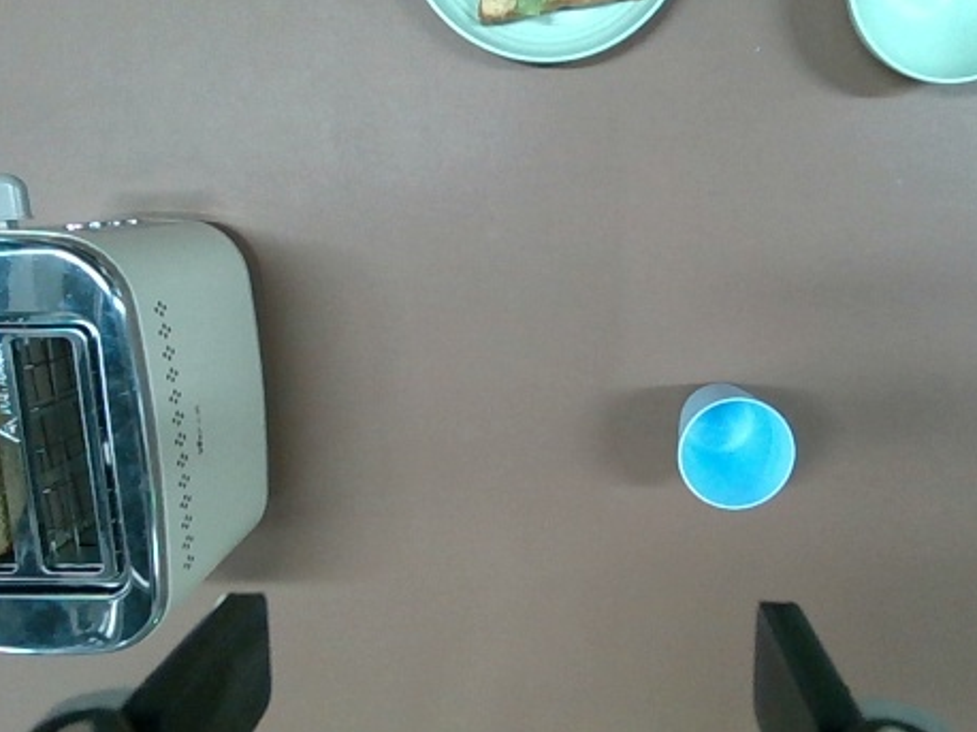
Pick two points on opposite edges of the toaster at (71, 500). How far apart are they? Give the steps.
Actual span ≈ 25.7 cm
Opposite edges: (71, 225), (71, 651)
Span in the image = 651 − 225 = 426 px
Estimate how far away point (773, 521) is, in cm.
64.1
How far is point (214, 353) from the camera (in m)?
0.543
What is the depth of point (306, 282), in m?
0.622
